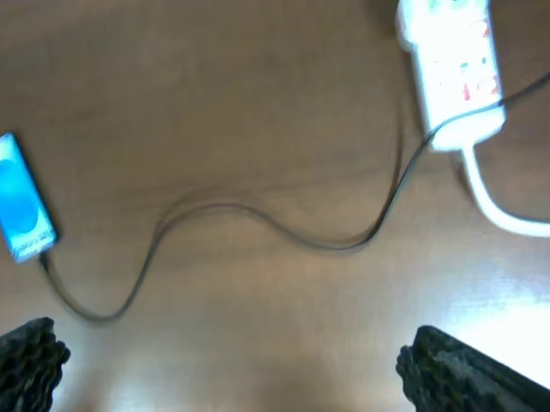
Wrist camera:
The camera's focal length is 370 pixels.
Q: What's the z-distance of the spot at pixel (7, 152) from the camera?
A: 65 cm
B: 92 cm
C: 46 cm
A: C
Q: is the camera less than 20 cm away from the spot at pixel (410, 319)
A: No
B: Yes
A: A
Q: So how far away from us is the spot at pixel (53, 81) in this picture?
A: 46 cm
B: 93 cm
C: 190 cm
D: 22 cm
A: A
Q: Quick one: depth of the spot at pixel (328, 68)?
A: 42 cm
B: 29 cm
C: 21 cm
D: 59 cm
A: A
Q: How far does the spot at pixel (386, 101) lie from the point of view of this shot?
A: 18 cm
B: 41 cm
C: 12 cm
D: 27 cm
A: B
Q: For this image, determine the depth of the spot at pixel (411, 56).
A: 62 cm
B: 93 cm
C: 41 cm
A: C
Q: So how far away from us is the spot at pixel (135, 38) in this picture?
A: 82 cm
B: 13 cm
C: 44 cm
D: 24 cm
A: C
